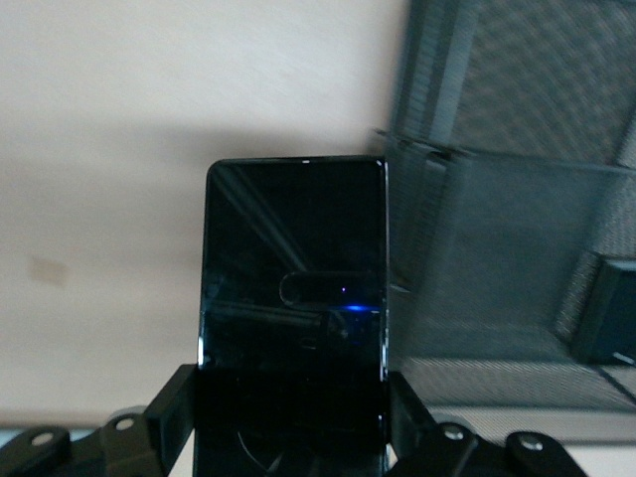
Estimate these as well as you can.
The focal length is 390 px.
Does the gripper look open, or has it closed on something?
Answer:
It looks closed on the dark, glossy slab between its fingers.
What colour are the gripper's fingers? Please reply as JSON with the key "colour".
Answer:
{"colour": "black"}
I want to know how far the long slim black slab phone at pixel <295, 299> is from the camera. In centimetres, please.
Answer:
13.6
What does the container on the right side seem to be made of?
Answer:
It seems to be made of dark mesh, probably metal.
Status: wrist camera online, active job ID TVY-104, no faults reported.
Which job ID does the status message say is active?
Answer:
TVY-104
